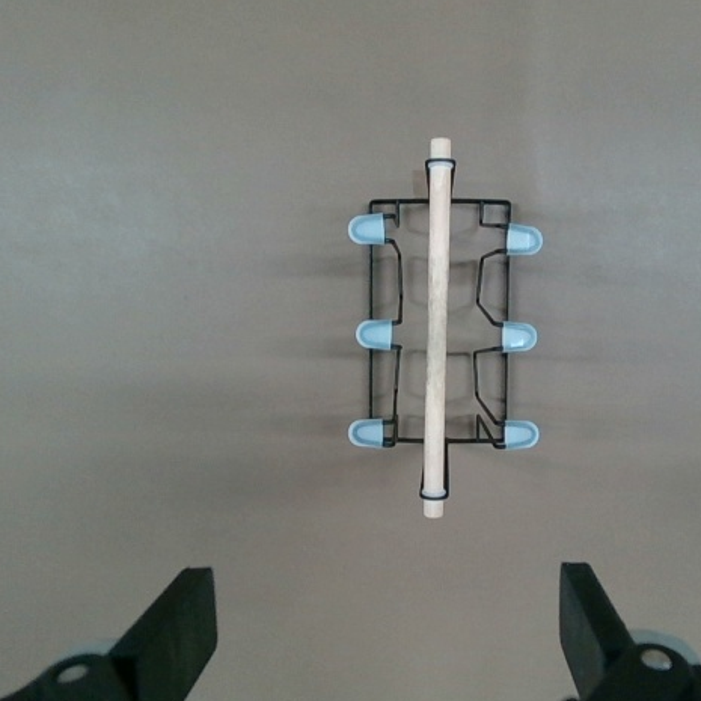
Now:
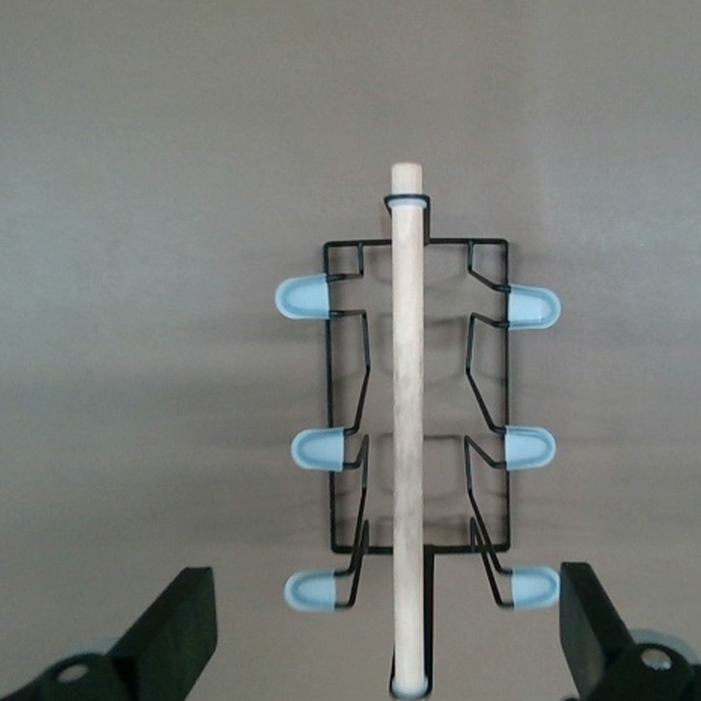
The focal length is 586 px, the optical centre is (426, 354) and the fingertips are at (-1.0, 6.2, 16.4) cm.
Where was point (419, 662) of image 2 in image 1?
[440, 477]
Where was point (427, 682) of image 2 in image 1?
[445, 493]
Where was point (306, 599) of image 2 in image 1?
[363, 439]
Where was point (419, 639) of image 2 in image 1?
[441, 460]
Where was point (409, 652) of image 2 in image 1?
[434, 466]
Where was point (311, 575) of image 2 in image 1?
[366, 423]
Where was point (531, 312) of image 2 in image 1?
[522, 243]
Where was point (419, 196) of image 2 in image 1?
[449, 160]
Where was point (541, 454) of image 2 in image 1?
[528, 342]
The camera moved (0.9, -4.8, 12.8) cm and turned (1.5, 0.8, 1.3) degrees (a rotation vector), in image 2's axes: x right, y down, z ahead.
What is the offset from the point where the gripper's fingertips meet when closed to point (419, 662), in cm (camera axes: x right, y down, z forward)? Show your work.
Same point in image 1: (440, 477)
Lens distortion: small
Corrected for the turn = (440, 477) rotated by (-1.5, -0.8, -1.3) degrees = (435, 493)
Parallax in y = 493 - 662 = -169 px
Pixels from centre = 493 - 354 = 139 px
Depth = (focal length × move down - pixels from centre × move ahead) / parallax = (586 × (-4.8) - 139 × 12.8) / (-169) = (-2812.8 - 1779.2) / (-169) = -4592 / (-169) = 27.2 cm
Right of the camera = (x - centre x) × depth / focal length = (419 - 426) × 27.2 / 586 = -0.3 cm
Down from the camera = (y - centre y) × depth / focal length = (662 - 354) × 27.2 / 586 = 14.3 cm
Offset = (right, down, depth) - fingertips = (-0.3, 14.3, 27.2) - (-1.0, 6.2, 16.4) = (0.7, 8.1, 10.8) cm
Between the fingers? no
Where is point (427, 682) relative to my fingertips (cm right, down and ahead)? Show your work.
Same point in image 1: (445, 493)
Lens distortion: small
Corrected for the turn = (445, 493) rotated by (-1.5, -0.8, -1.3) degrees = (440, 509)
Parallax in y = 509 - 682 = -173 px
Pixels from centre = 509 - 354 = 155 px
Depth = (focal length × move down - pixels from centre × move ahead) / parallax = (586 × (-4.8) - 155 × 12.8) / (-173) = (-2812.8 - 1984) / (-173) = -4796.8 / (-173) = 27.7 cm
Right of the camera = (x - centre x) × depth / focal length = (427 - 426) × 27.7 / 586 = 0.0 cm
Down from the camera = (y - centre y) × depth / focal length = (682 - 354) × 27.7 / 586 = 15.5 cm
Offset = (right, down, depth) - fingertips = (0.0, 15.5, 27.7) - (-1.0, 6.2, 16.4) = (1.0, 9.3, 11.3) cm
Between the fingers? no
